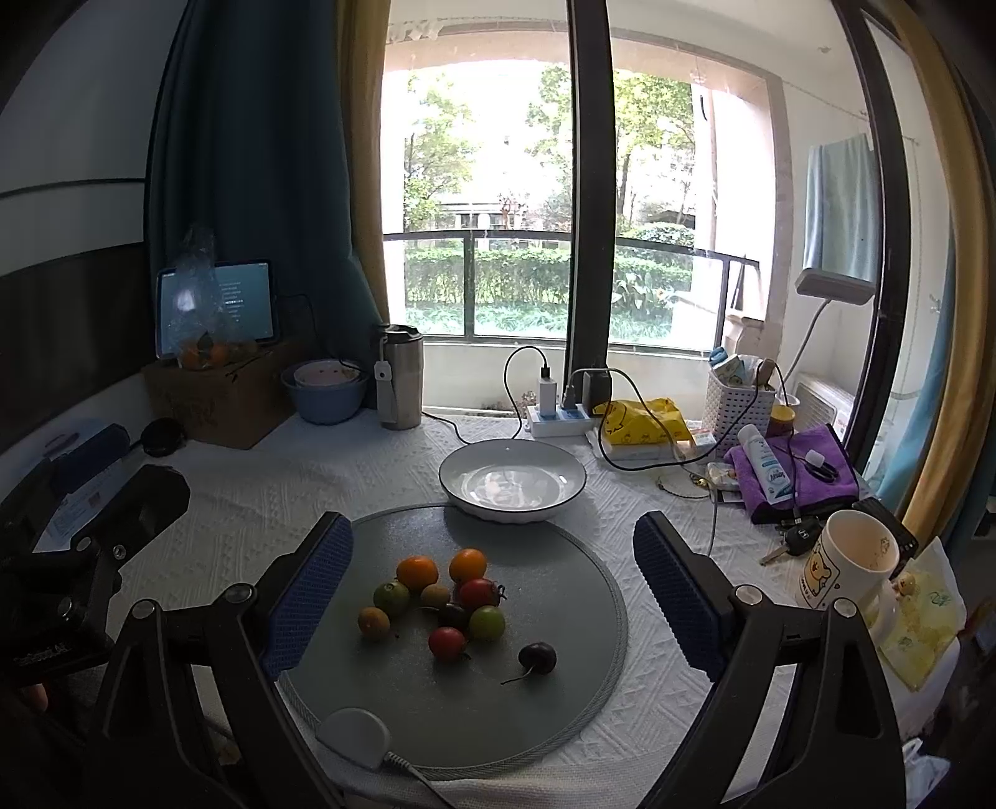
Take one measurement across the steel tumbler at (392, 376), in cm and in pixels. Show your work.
Actual span ≈ 8.2 cm
Edge pixels: (373, 376), (423, 378)
Span in pixels = sqrt((423 - 373)^2 + (378 - 376)^2) = 50 px
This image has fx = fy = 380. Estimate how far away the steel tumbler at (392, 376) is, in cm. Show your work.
Distance = focal length * actual span / span in pixels = 380 * 8.2 / 50 = 62.3 cm
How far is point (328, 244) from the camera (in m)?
0.529
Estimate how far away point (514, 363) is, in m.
2.115
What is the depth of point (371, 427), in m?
0.638
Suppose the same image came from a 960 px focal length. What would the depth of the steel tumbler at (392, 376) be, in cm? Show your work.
Distance = focal length * actual span / span in pixels = 960 * 8.2 / 50 = 157.4 cm
